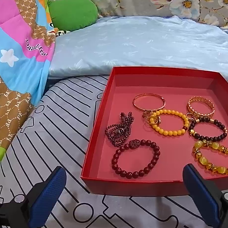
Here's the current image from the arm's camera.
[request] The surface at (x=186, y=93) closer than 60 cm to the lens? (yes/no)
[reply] yes
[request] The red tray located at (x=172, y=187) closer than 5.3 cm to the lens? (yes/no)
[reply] no
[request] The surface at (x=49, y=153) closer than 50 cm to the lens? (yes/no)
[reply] yes
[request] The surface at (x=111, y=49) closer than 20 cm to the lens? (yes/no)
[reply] no
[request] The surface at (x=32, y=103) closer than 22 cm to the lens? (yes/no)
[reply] no
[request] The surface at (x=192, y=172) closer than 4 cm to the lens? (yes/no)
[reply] no
